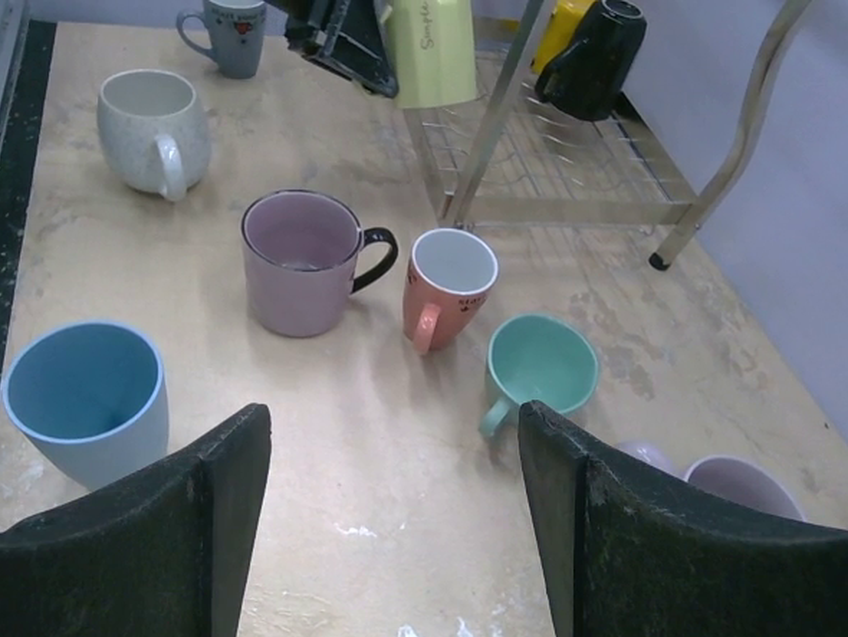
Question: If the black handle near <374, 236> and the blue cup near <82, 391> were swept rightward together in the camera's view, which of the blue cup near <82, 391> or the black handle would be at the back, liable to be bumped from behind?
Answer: the blue cup

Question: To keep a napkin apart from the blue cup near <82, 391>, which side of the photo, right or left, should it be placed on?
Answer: right

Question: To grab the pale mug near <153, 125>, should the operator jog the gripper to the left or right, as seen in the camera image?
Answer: left

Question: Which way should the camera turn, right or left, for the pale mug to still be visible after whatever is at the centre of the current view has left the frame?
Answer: left

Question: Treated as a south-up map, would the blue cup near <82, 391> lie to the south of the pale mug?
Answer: no

